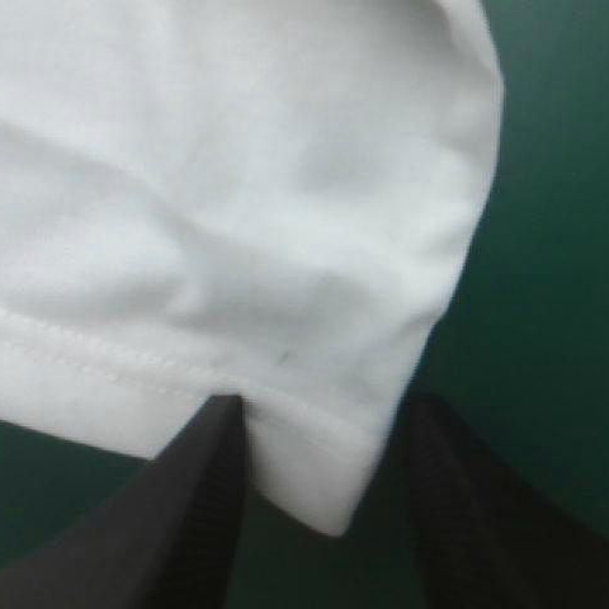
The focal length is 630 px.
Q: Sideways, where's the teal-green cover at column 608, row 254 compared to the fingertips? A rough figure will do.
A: Should be 0.04 m to the right.
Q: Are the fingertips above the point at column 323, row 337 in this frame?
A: No.
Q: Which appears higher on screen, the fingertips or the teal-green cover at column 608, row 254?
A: The teal-green cover at column 608, row 254 is higher in the image.
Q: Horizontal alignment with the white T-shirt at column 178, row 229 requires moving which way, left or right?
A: Hmm, left.
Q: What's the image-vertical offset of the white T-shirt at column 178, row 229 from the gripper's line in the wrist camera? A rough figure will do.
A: The white T-shirt at column 178, row 229 is 0.04 m up.
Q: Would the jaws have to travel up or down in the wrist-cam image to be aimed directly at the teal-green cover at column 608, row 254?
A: Looks like up.
